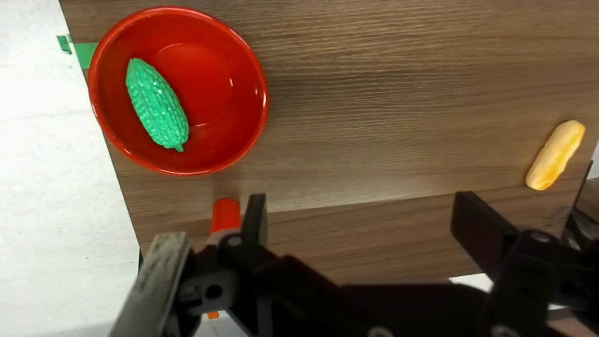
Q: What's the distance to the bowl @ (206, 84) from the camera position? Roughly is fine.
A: about 36 cm
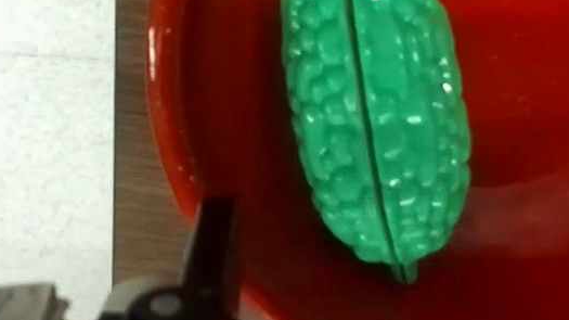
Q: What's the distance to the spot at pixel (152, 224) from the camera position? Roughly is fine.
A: about 24 cm
